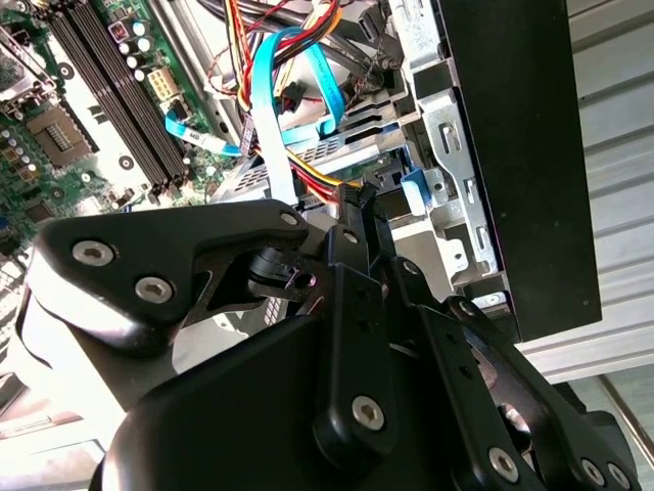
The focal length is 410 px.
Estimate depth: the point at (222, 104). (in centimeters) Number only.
30.3
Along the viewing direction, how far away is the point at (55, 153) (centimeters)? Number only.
32.0
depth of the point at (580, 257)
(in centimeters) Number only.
16.1
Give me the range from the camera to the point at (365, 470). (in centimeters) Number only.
6.3
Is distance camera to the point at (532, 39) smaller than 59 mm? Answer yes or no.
no
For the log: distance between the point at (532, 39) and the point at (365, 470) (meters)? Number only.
0.129
